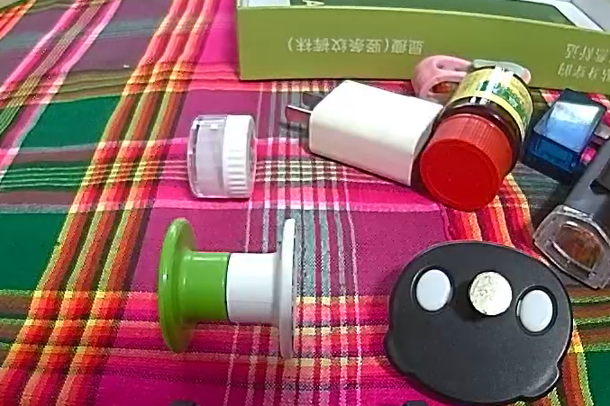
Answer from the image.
Query: A person stands opposite the camera, facing it. Is 'reach left from the black round disc' the right advice for getting the white block at (372, 131)?
Result: no
Query: Would an on-camera flash light the green-and-white stopper less strongly than the white block at (372, 131)?
Result: no
Query: If the arm slides the white block at (372, 131) to the left in the image, does that move it toward or away from the black round disc?
Result: away from
